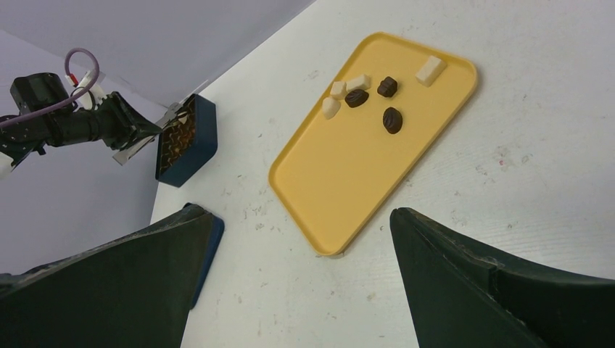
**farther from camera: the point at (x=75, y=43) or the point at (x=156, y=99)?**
The point at (x=156, y=99)

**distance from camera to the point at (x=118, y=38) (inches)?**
32 inches

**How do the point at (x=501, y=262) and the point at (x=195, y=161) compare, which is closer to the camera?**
The point at (x=501, y=262)

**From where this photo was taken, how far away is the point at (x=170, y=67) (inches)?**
36 inches

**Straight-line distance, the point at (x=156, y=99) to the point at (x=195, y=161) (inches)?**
17 inches

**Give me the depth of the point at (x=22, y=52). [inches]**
31 inches

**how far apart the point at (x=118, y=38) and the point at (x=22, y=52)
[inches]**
9 inches

